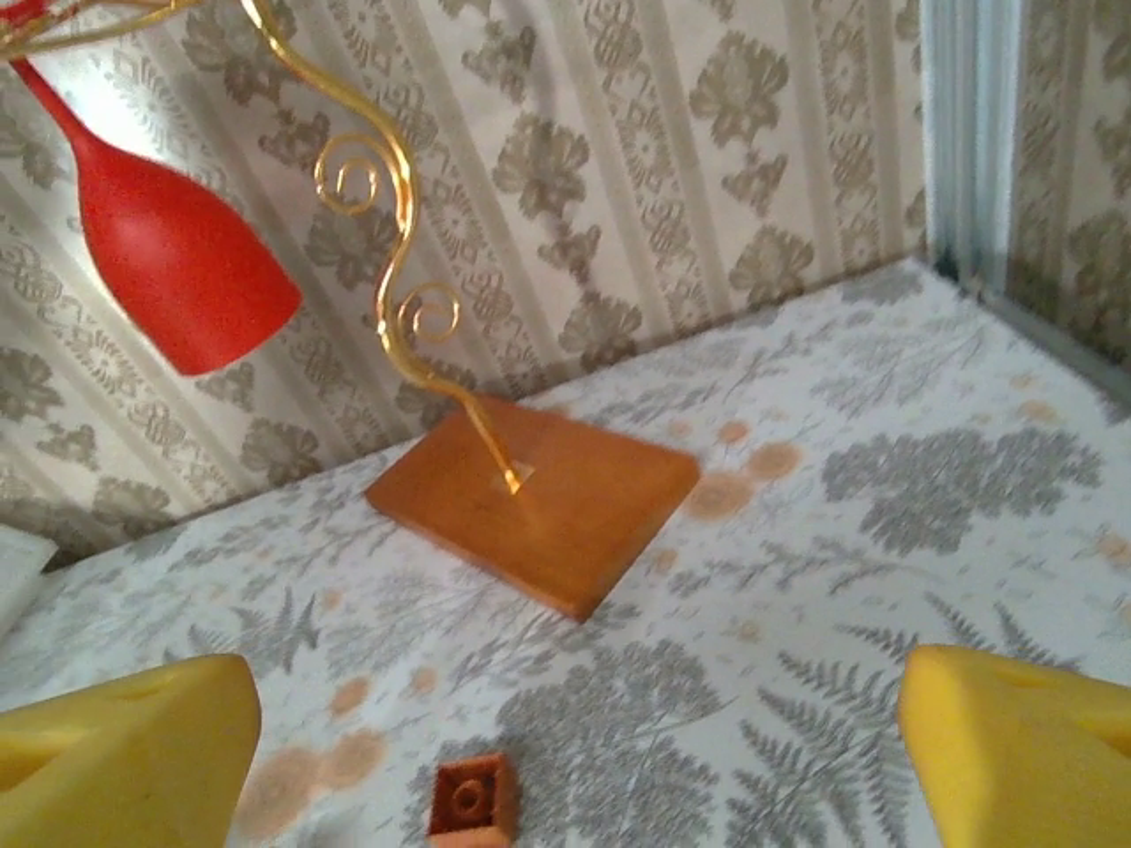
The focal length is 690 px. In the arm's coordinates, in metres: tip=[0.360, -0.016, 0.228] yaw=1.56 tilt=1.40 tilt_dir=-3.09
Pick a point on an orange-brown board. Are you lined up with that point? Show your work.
Orange-brown board: at (539, 495)
Going straight down, the gripper lands: below the image
Gap right in the image ≈ -0.088 m
Gap up in the image ≈ 0.269 m
Image right, in the arm's axes = (cos(yaw), sin(yaw)) = (cos(1.56), sin(1.56)) = (0.011, 1.000)
Image up, in the arm's axes = (-sin(yaw), cos(yaw)) = (-1.000, 0.011)
Move = gap right · image right + gap up · image up = -0.088 · (0.011, 1.000) + 0.269 · (-1.000, 0.011) = (-0.270, -0.085) m
Goal = tip + move = (0.360, -0.016) + (-0.270, -0.085) = (0.090, -0.101) m
Length of the move = √((-0.270)² + (-0.085)²) = 0.283 m
Lined up (within 0.02 m)? 0.283 ≥ 0.02, so no
